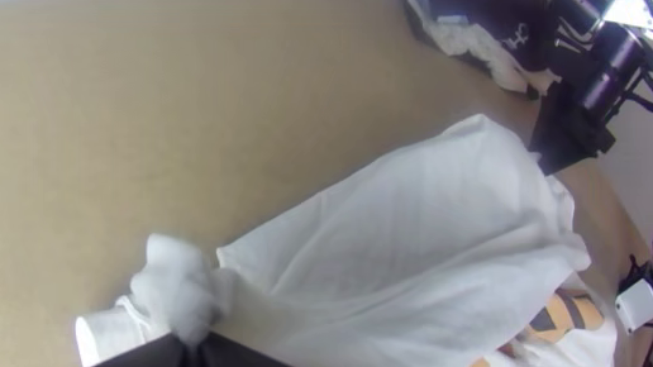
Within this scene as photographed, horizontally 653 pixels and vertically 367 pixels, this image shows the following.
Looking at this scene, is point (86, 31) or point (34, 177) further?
point (86, 31)

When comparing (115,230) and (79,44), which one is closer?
(115,230)

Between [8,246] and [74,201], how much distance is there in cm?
5.5

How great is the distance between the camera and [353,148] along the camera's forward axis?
41.3 centimetres

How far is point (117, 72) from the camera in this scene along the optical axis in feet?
1.160

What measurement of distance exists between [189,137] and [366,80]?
0.834 feet

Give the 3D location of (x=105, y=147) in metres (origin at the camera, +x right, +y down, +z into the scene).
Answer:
(-0.162, -0.030, 0.294)

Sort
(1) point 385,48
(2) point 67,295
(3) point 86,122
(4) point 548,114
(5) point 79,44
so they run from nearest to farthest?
(2) point 67,295 < (3) point 86,122 < (5) point 79,44 < (4) point 548,114 < (1) point 385,48

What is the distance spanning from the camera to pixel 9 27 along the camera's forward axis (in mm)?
343

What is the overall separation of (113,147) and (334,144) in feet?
0.648

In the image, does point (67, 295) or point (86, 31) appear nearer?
point (67, 295)

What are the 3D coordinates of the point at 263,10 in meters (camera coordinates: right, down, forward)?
(-0.070, -0.227, 0.540)

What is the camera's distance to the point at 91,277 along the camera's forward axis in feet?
0.749

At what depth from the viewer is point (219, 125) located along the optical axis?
35.9cm

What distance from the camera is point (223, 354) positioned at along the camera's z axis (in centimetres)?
7.9

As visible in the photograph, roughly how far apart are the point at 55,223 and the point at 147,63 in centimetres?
19.8

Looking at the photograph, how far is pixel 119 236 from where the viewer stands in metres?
0.255

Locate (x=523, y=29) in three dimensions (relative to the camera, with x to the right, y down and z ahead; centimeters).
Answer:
(34.4, -25.2, 64.6)

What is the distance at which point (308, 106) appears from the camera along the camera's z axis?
0.429 m

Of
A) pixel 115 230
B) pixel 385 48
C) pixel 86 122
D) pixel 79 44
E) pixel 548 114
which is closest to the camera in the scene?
pixel 115 230

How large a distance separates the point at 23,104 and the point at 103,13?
0.575 ft

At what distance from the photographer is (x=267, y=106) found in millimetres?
402

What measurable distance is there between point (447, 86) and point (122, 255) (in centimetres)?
50.9
